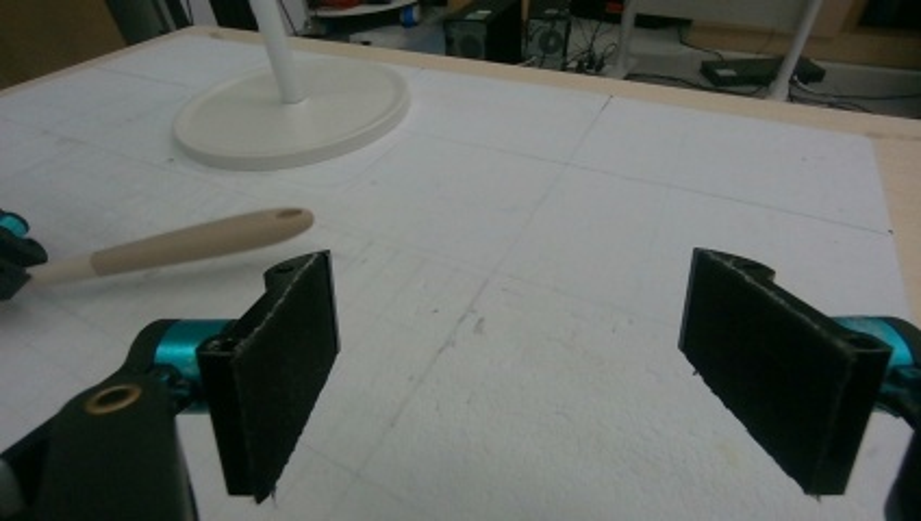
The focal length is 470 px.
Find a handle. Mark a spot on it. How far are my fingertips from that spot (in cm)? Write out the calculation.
Where the fingertips would meet: pixel (497, 287), depth ≈ 11.2 cm
Handle: pixel (196, 246), depth ≈ 25.0 cm
Forward = object depth - fingertip depth = 25.0 - 11.2 = 13.8 cm
Right of the fingertips ≈ -14.9 cm
Down from the fingertips ≈ -1.4 cm
Distance = √(forward² + right² + down²) = √(13.8² + (-14.9)² + (-1.4)²) = 20.4 cm
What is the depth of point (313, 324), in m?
0.089
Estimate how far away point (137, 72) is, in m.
0.546
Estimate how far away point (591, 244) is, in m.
0.277
